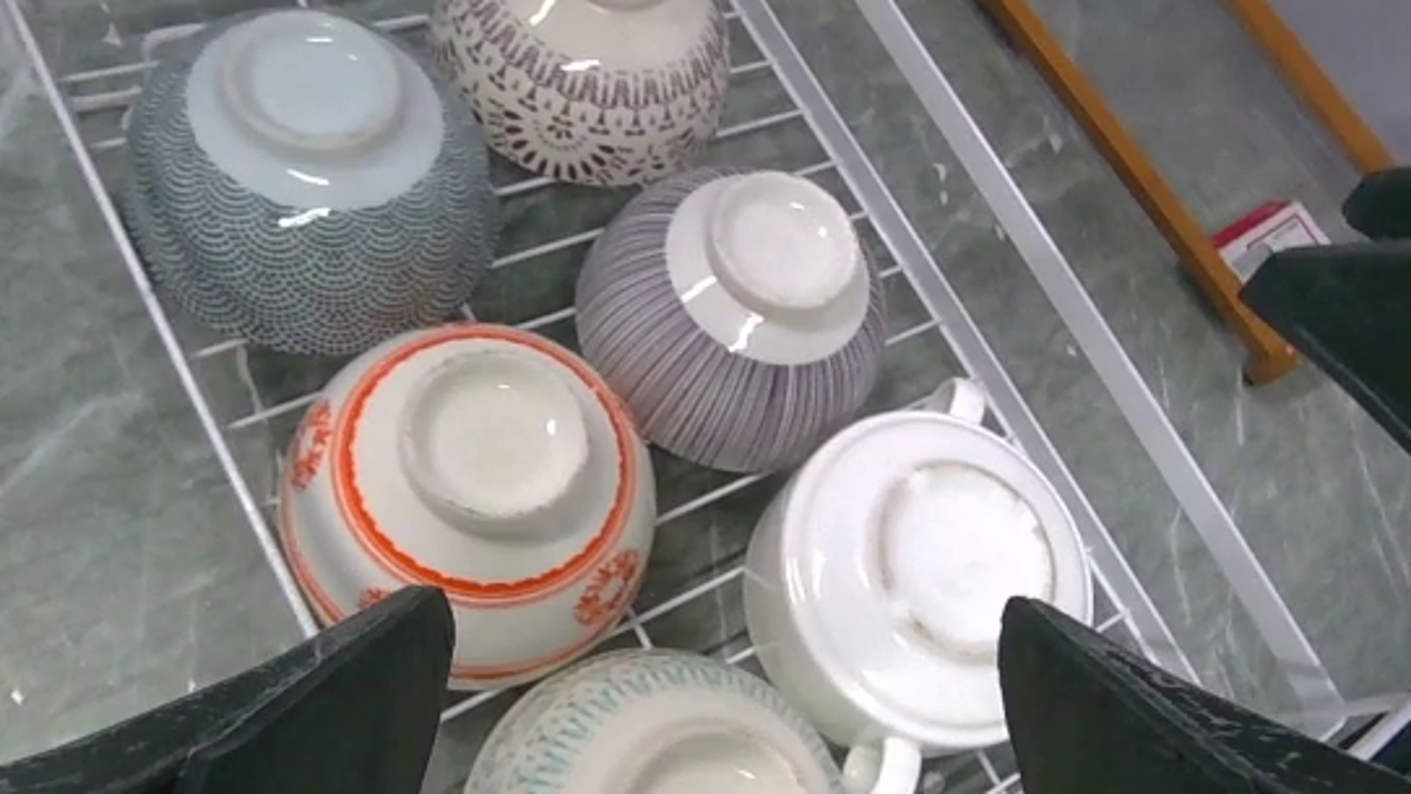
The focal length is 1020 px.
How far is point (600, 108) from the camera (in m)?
0.347
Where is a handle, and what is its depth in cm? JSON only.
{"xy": [881, 774], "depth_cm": 29.5}
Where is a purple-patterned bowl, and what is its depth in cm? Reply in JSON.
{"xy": [730, 300], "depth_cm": 31.3}
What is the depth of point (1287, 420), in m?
0.510
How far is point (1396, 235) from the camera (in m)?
0.261
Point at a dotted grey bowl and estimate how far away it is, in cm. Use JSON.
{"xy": [308, 201], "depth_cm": 28.5}
